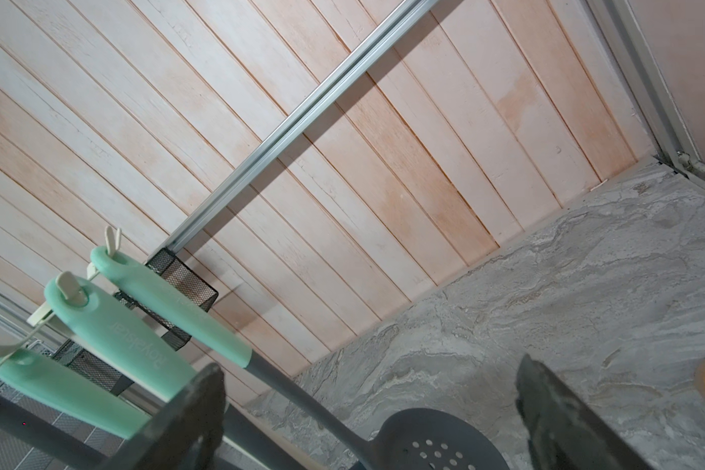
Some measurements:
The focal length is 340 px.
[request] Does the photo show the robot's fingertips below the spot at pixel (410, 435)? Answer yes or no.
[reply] No.
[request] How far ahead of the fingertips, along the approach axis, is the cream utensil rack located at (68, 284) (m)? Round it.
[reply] 0.07 m more.
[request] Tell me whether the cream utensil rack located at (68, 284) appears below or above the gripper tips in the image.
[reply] The cream utensil rack located at (68, 284) appears above the gripper tips in the image.
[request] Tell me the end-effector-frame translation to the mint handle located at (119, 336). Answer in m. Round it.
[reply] You'd move 0.14 m left, 0.06 m down and 0.06 m forward.
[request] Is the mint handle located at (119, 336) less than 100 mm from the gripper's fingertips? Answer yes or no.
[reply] No.
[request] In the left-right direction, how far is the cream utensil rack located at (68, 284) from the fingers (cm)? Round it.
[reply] My estimate is 15 cm left.
